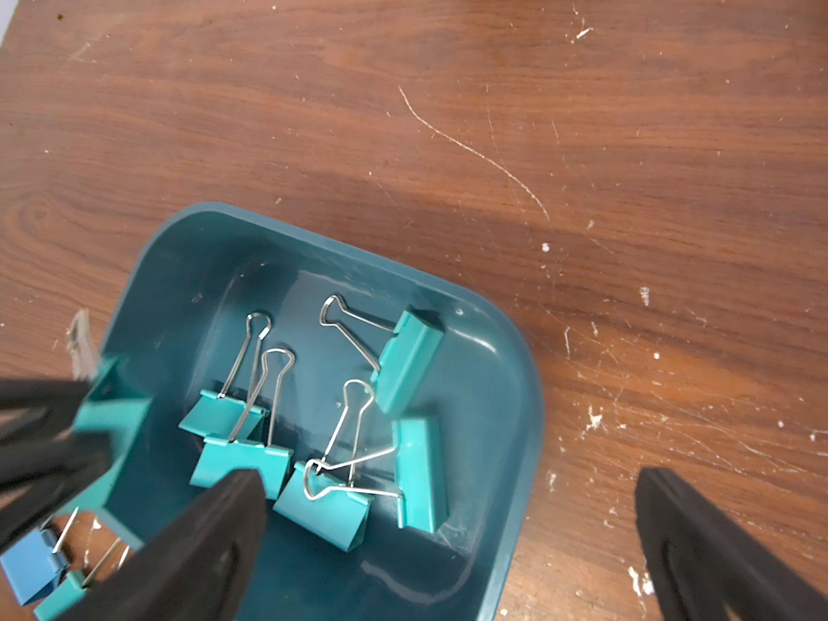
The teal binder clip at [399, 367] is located 14 cm from the end effector's fingertips.
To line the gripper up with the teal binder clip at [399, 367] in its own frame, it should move 2 cm left and 7 cm down.
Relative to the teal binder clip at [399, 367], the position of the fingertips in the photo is lower.
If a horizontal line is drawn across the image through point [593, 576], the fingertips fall above it.
